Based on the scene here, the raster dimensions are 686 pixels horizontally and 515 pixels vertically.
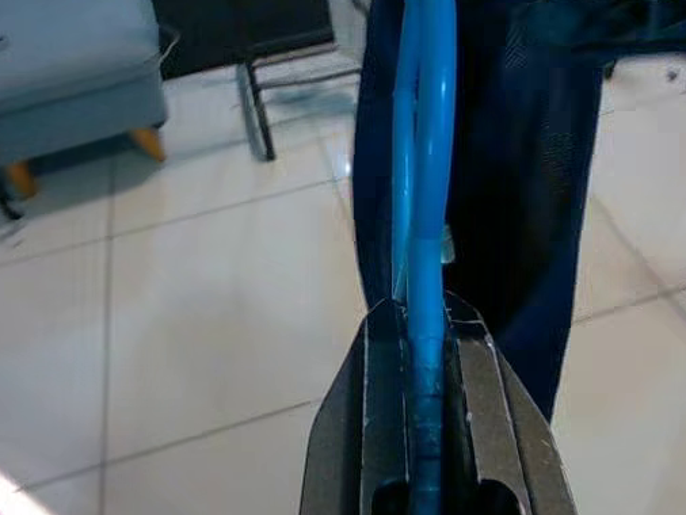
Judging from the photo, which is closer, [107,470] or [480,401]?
[480,401]

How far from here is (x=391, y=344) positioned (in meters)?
0.08

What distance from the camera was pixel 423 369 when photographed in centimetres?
8.0

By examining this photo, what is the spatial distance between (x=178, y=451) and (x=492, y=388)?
0.98 metres

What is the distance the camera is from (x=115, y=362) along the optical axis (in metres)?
1.07

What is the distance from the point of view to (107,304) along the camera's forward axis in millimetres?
1157

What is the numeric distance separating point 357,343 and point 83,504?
1004 mm

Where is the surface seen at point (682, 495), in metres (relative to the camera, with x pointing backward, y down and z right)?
(-0.845, 0.378, 0.539)

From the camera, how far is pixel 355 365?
0.08 meters

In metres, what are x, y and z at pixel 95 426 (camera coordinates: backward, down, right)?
(-0.994, 0.293, -0.429)

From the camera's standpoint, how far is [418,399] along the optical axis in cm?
7.9

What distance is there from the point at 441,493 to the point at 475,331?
2.4 centimetres

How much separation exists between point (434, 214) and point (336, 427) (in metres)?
0.04

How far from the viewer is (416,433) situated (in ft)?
0.25

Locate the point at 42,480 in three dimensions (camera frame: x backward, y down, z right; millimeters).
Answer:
(-944, 365, -491)

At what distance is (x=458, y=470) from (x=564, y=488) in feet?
0.04

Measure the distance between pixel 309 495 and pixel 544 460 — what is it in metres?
0.03

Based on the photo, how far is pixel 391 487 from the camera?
0.06m

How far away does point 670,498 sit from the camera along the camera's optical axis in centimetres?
84.5
